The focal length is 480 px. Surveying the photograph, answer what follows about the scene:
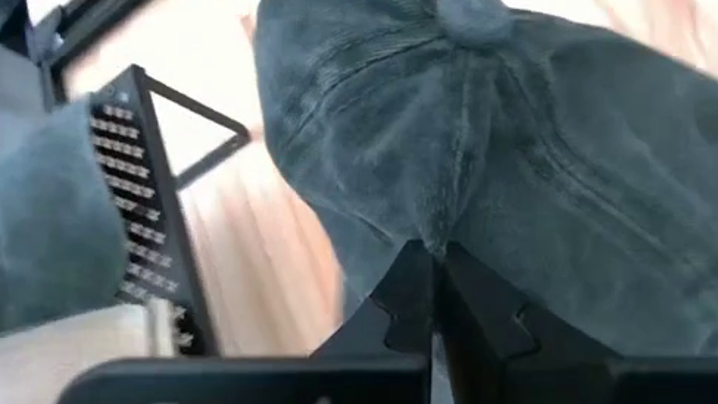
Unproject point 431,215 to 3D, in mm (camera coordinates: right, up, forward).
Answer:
(19, -3, 120)

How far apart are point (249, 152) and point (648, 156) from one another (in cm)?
37.9

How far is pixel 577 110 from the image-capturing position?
13.5cm

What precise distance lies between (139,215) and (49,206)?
4.7 centimetres

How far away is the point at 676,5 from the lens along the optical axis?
0.317 metres

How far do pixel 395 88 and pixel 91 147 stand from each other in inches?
8.65

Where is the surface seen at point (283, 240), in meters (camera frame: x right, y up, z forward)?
(-0.065, -0.033, 0.422)

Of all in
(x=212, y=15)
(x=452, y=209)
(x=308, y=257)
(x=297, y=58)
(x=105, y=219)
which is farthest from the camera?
(x=212, y=15)

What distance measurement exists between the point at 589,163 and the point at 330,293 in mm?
285

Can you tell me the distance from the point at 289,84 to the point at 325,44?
0.053ft

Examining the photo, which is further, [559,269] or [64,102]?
[64,102]

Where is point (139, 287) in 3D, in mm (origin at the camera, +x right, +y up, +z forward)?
(-128, -50, 289)

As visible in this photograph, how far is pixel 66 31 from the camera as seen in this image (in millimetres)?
617

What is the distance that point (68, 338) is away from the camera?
23.6 cm

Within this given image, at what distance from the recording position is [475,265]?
90 millimetres

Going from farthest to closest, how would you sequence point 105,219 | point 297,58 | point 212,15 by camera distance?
point 212,15
point 105,219
point 297,58

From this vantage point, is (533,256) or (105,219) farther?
(105,219)

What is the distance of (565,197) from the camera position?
132mm

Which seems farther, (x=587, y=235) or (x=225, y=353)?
(x=225, y=353)

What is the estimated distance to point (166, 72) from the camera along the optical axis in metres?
0.540

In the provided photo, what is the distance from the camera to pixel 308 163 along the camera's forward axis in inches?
5.55

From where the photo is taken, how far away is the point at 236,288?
0.433 m

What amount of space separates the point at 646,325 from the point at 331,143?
0.105 m
